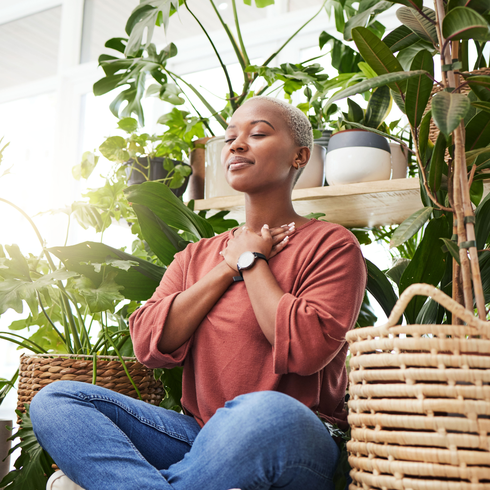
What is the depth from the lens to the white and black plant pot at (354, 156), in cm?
138.3
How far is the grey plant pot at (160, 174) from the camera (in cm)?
170.2
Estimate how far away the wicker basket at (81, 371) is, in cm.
116.7
